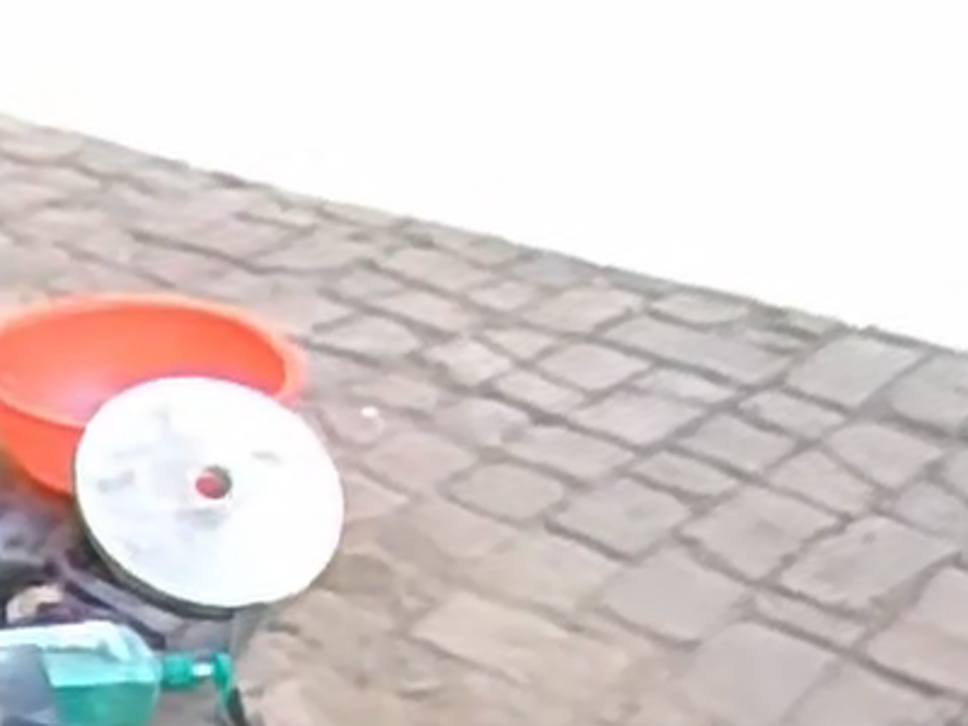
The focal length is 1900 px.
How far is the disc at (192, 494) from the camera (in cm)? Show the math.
Edges: (72, 494), (344, 494)
Real size ≈ 26.6 cm
Size in pixels = 344 - 72 = 272 px
Distance = focal length × real size / size in pixels = 1900 × 26.6 / 272 = 185.8 cm
